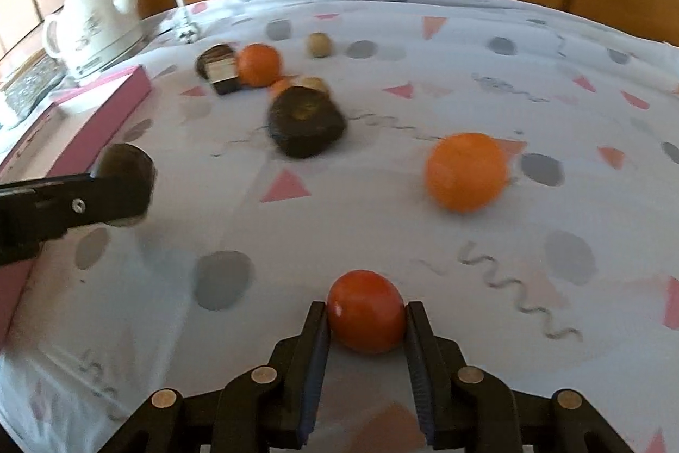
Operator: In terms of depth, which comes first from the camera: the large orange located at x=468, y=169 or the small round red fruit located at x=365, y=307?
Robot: The small round red fruit sits closer.
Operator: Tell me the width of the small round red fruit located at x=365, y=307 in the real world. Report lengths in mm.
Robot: Around 26 millimeters, I'd say.
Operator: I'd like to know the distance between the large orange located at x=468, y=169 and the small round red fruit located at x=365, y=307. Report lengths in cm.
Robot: approx 7.6 centimeters
